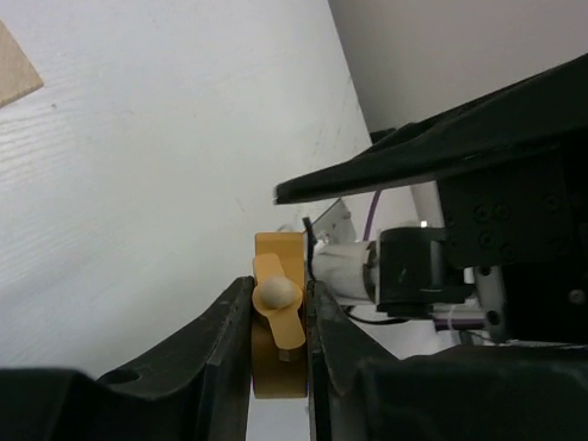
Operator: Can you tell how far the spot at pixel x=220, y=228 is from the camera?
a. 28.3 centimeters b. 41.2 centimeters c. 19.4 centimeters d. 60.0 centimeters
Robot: b
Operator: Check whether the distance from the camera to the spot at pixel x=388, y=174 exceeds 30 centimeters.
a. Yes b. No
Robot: b
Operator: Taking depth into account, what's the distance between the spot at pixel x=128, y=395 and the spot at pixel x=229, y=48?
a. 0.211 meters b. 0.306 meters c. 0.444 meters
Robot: c
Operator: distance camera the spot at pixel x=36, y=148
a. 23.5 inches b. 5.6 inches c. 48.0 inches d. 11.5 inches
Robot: d
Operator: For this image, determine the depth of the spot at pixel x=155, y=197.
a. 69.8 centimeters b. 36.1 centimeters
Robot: b
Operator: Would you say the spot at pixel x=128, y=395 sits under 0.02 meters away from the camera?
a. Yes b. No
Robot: b
